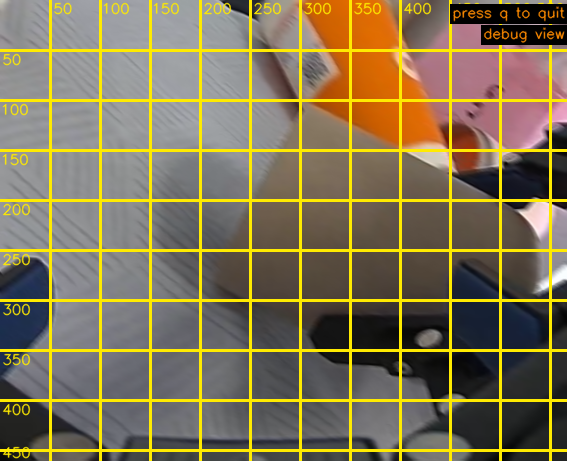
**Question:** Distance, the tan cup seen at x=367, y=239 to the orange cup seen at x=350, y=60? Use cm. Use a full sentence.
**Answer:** Between the tan cup seen at x=367, y=239 and the orange cup seen at x=350, y=60, the distance is 15.4 centimetres.

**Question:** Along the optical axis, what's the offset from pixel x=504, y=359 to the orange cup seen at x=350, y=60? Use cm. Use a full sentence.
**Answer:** Depth-wise, the orange cup seen at x=350, y=60 exceeds pixel x=504, y=359 by 21.0 centimetres.

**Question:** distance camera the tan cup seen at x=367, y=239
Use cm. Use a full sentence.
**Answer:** Relative to the camera, the tan cup seen at x=367, y=239 sits at a depth of 21.1 centimetres.

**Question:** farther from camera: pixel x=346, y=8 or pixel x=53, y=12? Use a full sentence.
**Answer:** From the camera's viewpoint, the farther of pixel x=346, y=8 and pixel x=53, y=12 is pixel x=346, y=8.

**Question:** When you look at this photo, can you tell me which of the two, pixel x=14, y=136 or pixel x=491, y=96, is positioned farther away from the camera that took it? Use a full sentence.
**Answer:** In this photo, of pixel x=14, y=136 and pixel x=491, y=96, the more distant one is pixel x=491, y=96.

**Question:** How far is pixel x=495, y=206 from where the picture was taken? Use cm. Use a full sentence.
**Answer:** The z-distance from the camera to pixel x=495, y=206 is 21.6 centimetres.

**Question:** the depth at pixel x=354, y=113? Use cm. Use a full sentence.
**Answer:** Pixel x=354, y=113 has a depth from the camera of 32.8 centimetres.

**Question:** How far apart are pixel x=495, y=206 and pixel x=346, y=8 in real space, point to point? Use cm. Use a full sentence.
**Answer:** The actual distance between pixel x=495, y=206 and pixel x=346, y=8 is close to 17.6 centimetres.

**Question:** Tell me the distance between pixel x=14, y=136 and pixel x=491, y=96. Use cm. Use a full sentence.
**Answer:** Pixel x=14, y=136 and pixel x=491, y=96 are 95.8 centimetres apart.

